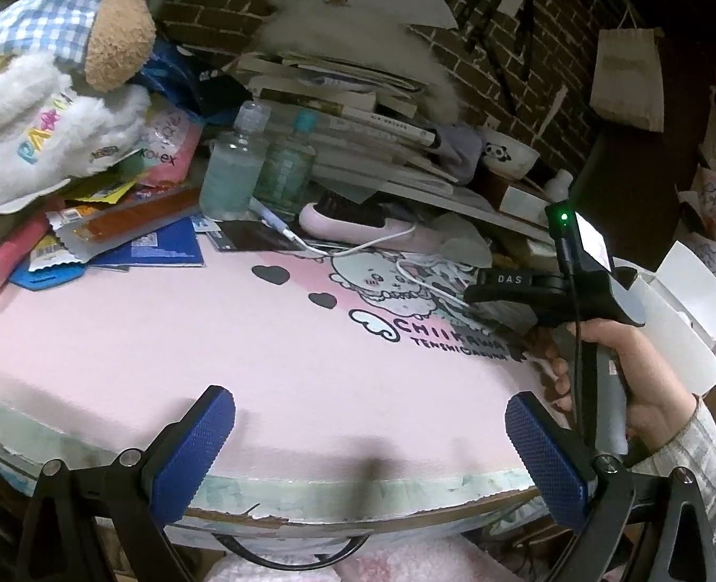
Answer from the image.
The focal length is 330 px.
In this image, the depth of the pink printed cartoon desk mat at pixel (209,340) is roughly 155 millimeters.
From the camera's viewpoint, the farther of the spot at pixel (111,382) and the spot at pixel (613,200) is the spot at pixel (613,200).
The estimated depth of the spot at pixel (274,324) from the camera is 188 millimeters.
The estimated depth of the spot at pixel (496,411) from the camera is 201 millimeters.
The depth of the spot at pixel (493,36) is 543 millimeters.
The distance of the pink printed cartoon desk mat at pixel (209,340) from the spot at pixel (613,200) is about 931 millimeters.
